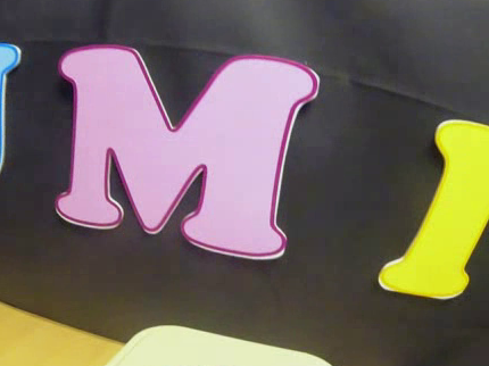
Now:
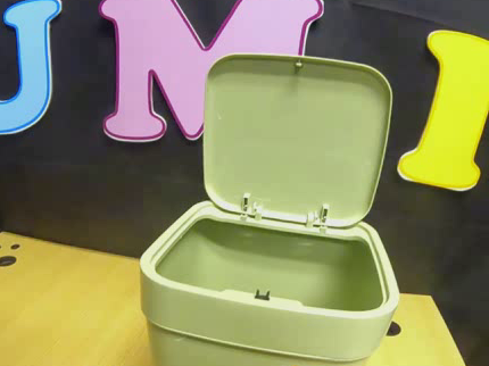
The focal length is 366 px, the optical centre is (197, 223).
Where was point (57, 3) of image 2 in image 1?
[16, 53]
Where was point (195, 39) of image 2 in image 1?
[162, 115]
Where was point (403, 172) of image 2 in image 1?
[384, 281]
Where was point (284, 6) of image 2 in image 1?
[272, 82]
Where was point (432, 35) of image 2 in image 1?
[442, 127]
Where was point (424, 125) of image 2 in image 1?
[416, 232]
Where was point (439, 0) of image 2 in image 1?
[456, 79]
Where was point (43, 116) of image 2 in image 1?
out of view
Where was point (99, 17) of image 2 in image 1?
[58, 76]
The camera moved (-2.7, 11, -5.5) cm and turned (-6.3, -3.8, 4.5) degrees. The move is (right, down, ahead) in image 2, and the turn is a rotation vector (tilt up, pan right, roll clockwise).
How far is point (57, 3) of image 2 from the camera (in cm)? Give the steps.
In image 1: (16, 53)
Lens distortion: too large to triangulate
Estimated depth ~ 49.5 cm
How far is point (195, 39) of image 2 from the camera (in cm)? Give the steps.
In image 1: (162, 115)
Lens distortion: too large to triangulate
Estimated depth ~ 48.9 cm
